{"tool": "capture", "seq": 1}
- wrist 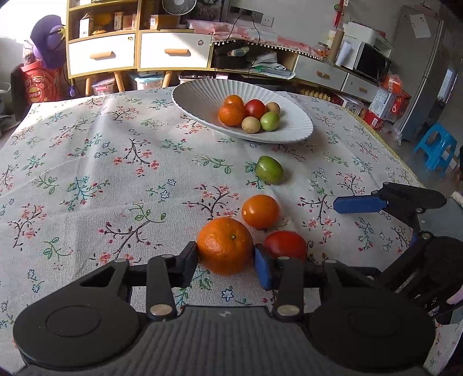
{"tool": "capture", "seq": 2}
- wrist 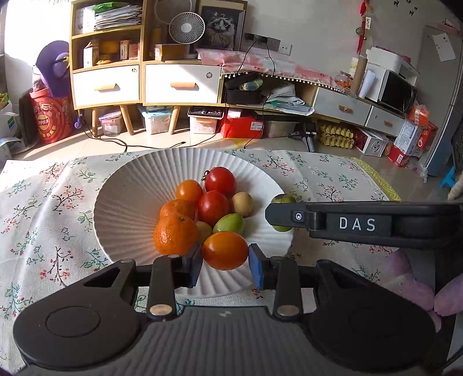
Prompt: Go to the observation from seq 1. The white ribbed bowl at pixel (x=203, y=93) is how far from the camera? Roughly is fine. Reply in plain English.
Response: The distance between the lens and the white ribbed bowl at pixel (x=203, y=93) is 32 cm.

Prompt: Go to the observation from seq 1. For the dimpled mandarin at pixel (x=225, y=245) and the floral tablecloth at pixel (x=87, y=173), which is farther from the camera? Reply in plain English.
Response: Of the dimpled mandarin at pixel (x=225, y=245) and the floral tablecloth at pixel (x=87, y=173), the one sitting further away is the floral tablecloth.

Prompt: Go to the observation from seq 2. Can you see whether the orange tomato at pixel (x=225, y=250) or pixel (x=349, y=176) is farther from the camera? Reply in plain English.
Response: Of the pair the orange tomato at pixel (x=225, y=250) and pixel (x=349, y=176), the one farther out is pixel (x=349, y=176).

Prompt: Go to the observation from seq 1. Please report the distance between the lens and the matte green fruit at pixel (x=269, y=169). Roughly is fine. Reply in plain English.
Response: The matte green fruit at pixel (x=269, y=169) is at a depth of 23 cm.

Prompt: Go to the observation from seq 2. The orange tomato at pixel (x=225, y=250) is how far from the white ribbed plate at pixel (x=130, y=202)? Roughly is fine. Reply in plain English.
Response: The straight-line distance between the white ribbed plate at pixel (x=130, y=202) and the orange tomato at pixel (x=225, y=250) is 14 cm.

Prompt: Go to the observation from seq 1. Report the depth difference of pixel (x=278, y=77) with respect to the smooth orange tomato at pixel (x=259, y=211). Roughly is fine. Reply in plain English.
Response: The depth offset of pixel (x=278, y=77) relative to the smooth orange tomato at pixel (x=259, y=211) is 92 cm.

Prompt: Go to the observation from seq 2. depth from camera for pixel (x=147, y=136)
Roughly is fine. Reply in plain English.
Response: The picture puts pixel (x=147, y=136) at a depth of 106 cm.

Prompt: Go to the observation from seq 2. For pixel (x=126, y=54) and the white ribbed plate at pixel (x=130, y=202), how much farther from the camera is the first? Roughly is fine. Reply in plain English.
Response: From the viewpoint, pixel (x=126, y=54) is farther than the white ribbed plate at pixel (x=130, y=202) by approximately 63 cm.

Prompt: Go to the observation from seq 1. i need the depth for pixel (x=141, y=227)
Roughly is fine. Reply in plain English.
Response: The distance from the camera to pixel (x=141, y=227) comes out to 18 cm.

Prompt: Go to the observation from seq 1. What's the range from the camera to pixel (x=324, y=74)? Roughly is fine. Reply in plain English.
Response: The estimated depth of pixel (x=324, y=74) from the camera is 118 cm.

